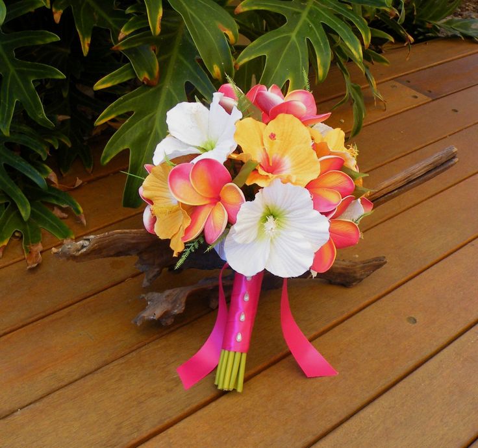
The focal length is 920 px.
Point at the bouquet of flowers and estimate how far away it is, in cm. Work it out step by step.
Position in the image: (254, 207)
Opposite edges: (241, 389), (256, 85)
Apparent span = √((256 - 241)² + (389 - 85)²) = 304 px
Physical span ≈ 30.6 cm
Depth = focal length · physical span / apparent span = 920 · 30.6 / 304 = 92.6 cm
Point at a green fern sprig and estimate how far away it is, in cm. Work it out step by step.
Position in the image: (189, 250)
Opposite edges: (174, 268), (201, 236)
Apparent span = √((201 - 174)² + (268 - 236)²) = 42 px
Physical span ≈ 4.2 cm
Depth = focal length · physical span / apparent span = 920 · 4.2 / 42 = 92.0 cm
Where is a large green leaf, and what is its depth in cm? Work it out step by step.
Position in the image: (153, 106)
Opposite edges: (123, 204), (189, 35)
Apparent span = √((189 - 123)² + (204 - 35)²) = 181 px
Physical span ≈ 23.0 cm
Depth = focal length · physical span / apparent span = 920 · 23.0 / 181 = 116.9 cm
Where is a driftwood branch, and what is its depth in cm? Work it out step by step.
Position in the image: (162, 253)
Opposite edges: (58, 257), (454, 163)
Apparent span = √((454 - 58)² + (257 - 163)²) = 407 px
Physical span ≈ 46.0 cm
Depth = focal length · physical span / apparent span = 920 · 46.0 / 407 = 104.0 cm
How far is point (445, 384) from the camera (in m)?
1.016
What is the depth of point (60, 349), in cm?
102.5
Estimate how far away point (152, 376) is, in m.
0.994
